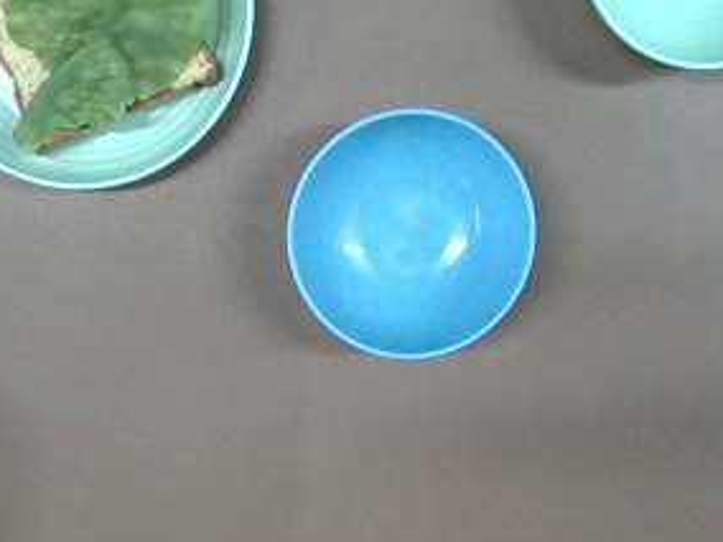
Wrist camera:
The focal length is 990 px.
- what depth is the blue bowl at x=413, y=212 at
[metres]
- About 0.576 m.
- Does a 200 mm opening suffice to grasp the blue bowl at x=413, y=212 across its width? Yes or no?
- yes
